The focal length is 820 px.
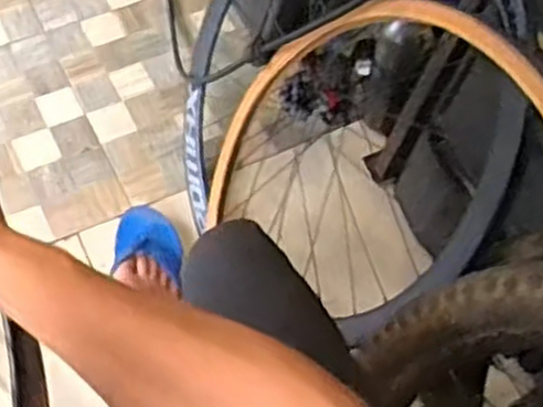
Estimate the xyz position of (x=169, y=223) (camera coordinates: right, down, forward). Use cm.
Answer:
(-15.5, 3.0, 124.7)

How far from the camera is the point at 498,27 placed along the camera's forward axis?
87.7cm

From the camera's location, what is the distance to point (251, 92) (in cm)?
113.4

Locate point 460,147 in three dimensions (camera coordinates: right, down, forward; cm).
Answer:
(24.6, -7.8, 113.8)

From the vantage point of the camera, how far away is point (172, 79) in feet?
4.555

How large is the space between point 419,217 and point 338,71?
1.058 feet

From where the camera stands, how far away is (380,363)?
2.954 feet

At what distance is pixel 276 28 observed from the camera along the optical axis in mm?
1311

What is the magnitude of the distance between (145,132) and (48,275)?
897 millimetres

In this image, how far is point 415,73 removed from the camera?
1.265 metres

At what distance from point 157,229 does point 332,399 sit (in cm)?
81.7

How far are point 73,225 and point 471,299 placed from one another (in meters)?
0.654

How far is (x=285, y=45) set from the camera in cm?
106.2

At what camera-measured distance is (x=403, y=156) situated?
4.287 feet

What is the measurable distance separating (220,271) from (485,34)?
0.344 meters

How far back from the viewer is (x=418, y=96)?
4.026 feet

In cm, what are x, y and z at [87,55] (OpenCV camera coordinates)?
(-32.6, -26.2, 141.8)

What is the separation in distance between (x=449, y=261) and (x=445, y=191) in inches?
12.95
